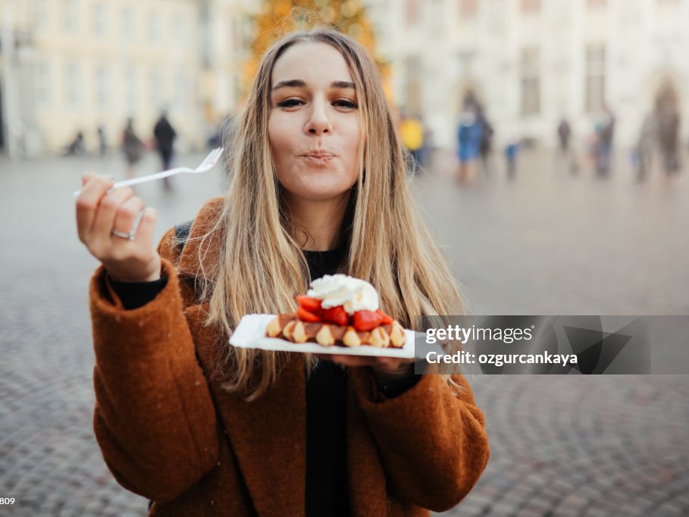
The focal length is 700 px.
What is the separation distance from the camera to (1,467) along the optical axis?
344cm

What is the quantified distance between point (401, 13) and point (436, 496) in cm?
4106

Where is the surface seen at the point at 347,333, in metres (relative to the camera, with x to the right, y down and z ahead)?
(0.01, 0.14, 1.30)

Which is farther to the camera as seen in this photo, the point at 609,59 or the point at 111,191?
the point at 609,59

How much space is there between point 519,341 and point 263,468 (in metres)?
0.61

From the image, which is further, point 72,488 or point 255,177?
point 72,488

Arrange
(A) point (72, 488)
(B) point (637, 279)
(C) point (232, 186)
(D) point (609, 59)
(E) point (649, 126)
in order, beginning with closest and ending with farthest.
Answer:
1. (C) point (232, 186)
2. (A) point (72, 488)
3. (B) point (637, 279)
4. (E) point (649, 126)
5. (D) point (609, 59)

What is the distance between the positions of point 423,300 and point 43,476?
8.46 feet

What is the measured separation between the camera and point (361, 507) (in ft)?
4.86

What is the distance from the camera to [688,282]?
22.6ft

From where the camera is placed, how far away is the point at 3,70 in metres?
31.6

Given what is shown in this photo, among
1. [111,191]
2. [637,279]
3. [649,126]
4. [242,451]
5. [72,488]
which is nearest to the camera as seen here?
[111,191]

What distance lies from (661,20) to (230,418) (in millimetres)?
37390

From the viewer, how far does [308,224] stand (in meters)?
1.72

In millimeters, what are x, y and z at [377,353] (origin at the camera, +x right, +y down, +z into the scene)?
(58, 166, 1228)

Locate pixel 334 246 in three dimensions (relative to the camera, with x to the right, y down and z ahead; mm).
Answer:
(-25, -29, 1761)

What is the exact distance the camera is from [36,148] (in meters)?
33.3

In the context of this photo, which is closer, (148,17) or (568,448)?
(568,448)

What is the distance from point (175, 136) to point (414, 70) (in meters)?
25.6

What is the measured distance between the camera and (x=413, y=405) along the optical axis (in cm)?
134

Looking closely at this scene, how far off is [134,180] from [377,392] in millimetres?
606

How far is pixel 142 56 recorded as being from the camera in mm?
39191

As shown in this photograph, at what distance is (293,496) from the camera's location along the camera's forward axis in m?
1.46
